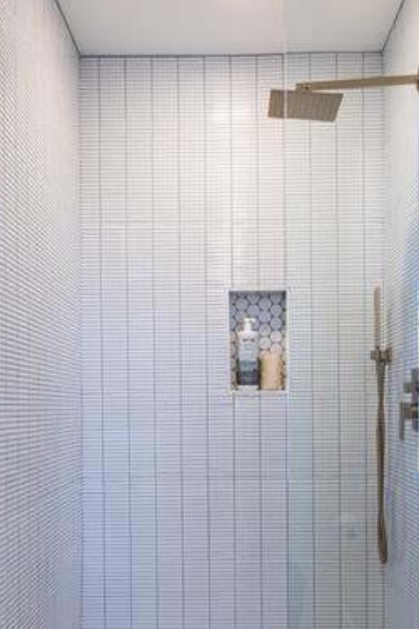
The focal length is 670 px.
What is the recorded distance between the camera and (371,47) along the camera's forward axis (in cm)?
237

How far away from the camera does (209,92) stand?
261 centimetres

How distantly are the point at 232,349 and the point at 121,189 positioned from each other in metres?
0.72

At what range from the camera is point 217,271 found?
254 centimetres

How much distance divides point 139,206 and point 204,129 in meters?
0.37

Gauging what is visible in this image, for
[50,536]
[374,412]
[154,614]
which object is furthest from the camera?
[154,614]

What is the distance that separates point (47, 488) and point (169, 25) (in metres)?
1.58

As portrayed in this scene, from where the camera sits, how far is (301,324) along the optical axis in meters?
1.76

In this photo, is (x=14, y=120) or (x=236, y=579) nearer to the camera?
(x=14, y=120)

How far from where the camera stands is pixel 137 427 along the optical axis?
97.2 inches

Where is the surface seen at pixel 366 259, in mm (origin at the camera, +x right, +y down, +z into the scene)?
(391, -130, 1701)

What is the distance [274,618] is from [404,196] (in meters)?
1.55

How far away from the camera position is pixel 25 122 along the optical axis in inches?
74.9

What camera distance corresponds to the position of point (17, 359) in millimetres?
1729

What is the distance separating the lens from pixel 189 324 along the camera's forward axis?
2.52m

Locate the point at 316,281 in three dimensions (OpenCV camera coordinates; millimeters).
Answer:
(274, -79, 1746)

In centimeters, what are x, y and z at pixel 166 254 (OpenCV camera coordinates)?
(-16, -21, 256)

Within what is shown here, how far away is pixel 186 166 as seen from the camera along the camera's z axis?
2593 mm

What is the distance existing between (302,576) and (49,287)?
44.4 inches

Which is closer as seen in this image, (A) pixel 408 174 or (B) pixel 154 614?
(A) pixel 408 174

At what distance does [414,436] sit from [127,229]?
4.53 feet

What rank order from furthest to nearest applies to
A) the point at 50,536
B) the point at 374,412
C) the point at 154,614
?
1. the point at 154,614
2. the point at 50,536
3. the point at 374,412

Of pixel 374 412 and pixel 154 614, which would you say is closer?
pixel 374 412
